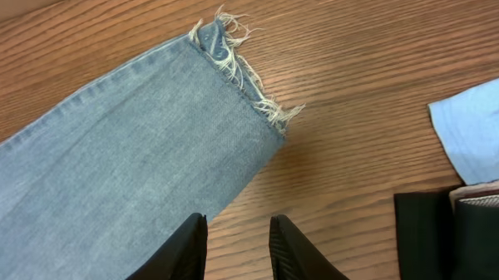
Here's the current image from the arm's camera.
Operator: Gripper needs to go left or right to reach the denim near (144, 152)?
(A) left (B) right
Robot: (A) left
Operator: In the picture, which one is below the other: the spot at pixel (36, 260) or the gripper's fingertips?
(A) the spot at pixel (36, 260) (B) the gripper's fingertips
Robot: (A) the spot at pixel (36, 260)
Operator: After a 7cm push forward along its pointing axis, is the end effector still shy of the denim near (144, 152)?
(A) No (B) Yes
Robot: (B) Yes
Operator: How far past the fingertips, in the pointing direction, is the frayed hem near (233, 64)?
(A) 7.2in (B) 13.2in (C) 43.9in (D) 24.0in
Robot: (A) 7.2in
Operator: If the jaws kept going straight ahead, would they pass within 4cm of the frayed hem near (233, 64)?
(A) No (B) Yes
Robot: (B) Yes
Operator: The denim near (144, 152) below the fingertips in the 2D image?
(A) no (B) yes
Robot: (A) no
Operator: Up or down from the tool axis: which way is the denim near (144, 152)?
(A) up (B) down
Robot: (B) down
